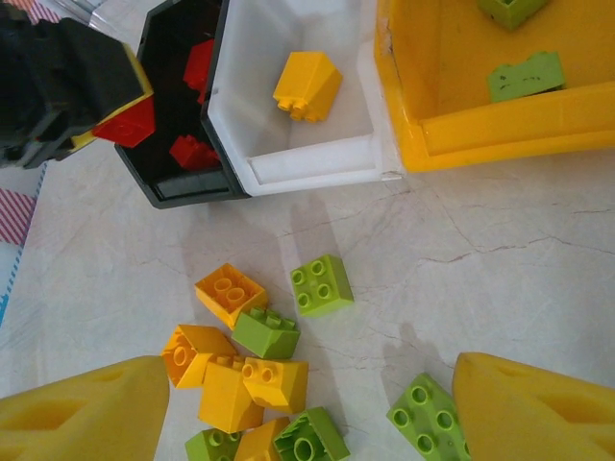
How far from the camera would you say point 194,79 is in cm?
36.5

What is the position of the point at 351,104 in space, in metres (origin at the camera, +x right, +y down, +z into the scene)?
(0.036, -0.096, 0.285)

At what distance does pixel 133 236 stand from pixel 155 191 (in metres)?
0.104

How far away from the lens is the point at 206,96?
10.23 inches

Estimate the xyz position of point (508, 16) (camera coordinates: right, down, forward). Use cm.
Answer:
(11.7, -12.3, 21.3)

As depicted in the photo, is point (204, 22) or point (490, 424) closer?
point (490, 424)

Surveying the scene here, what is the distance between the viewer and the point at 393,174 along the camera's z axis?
0.217 m

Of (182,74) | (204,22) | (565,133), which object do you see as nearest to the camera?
(565,133)

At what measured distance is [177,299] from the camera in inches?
13.67

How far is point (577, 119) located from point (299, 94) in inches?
6.75

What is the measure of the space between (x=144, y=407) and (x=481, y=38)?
265 mm

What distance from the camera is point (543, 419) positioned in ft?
0.198

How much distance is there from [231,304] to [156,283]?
0.453 feet

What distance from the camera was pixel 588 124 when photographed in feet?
0.532

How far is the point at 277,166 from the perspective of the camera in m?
0.257

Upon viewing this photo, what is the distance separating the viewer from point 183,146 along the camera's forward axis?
1.129 ft

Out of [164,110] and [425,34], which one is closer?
[425,34]

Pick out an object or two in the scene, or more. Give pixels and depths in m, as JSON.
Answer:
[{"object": "white bin", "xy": [307, 163], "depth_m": 0.244}, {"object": "orange bin", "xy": [480, 130], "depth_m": 0.184}]
